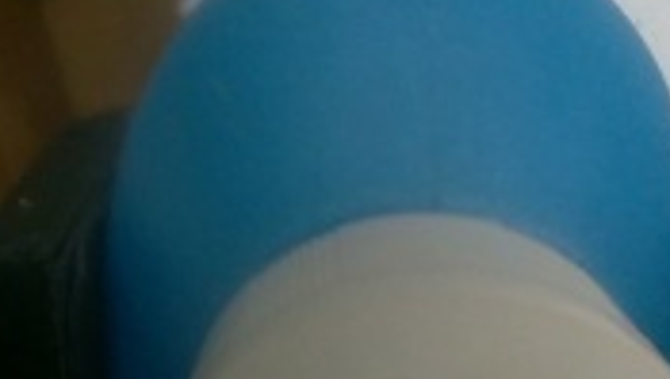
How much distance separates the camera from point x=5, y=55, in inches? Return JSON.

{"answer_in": 13.2}

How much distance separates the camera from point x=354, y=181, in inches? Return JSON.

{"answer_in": 3.0}

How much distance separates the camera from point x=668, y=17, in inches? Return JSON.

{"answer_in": 16.5}

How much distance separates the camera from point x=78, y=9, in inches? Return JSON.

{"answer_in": 15.4}

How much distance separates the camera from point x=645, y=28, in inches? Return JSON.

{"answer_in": 16.6}

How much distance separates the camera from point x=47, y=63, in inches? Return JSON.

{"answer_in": 15.1}

